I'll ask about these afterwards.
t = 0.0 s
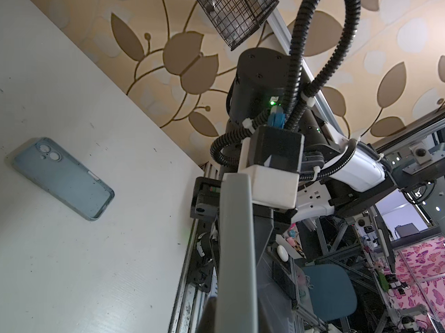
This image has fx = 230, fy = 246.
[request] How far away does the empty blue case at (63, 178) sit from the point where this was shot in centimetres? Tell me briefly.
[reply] Around 41 cm.
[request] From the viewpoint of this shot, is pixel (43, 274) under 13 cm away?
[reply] No.
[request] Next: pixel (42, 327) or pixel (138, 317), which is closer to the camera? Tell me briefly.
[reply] It's pixel (42, 327).
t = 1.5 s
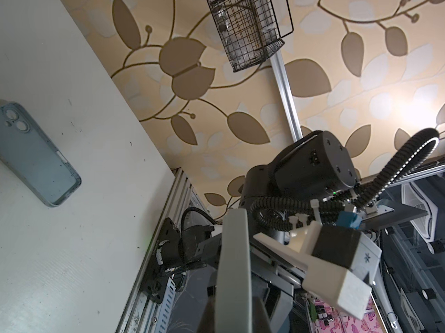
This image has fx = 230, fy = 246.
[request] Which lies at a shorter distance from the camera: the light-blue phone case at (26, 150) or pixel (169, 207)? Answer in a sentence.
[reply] It looks like the light-blue phone case at (26, 150) is nearer.
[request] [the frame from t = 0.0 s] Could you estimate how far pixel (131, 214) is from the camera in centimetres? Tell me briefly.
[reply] Around 48 cm.
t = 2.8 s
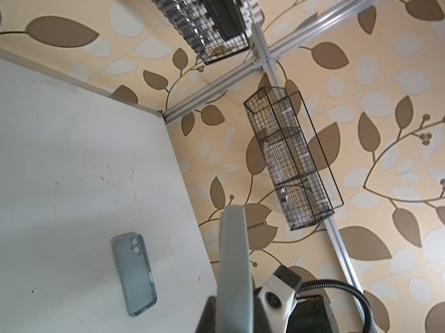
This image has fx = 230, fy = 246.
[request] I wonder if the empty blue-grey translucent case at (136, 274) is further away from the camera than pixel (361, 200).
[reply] No.
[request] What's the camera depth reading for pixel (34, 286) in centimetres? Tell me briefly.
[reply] Maybe 34 cm.
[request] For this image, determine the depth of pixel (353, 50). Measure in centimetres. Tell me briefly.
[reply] Maybe 69 cm.
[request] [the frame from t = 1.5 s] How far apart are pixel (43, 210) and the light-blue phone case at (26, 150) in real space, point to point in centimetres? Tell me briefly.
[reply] About 9 cm.
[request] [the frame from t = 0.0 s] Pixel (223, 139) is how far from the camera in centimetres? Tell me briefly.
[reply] 21 cm from the camera.
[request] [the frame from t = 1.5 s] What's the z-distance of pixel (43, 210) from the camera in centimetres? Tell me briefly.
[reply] I'd estimate 36 cm.
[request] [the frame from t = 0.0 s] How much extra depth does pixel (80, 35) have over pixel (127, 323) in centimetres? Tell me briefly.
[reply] My estimate is 27 cm.
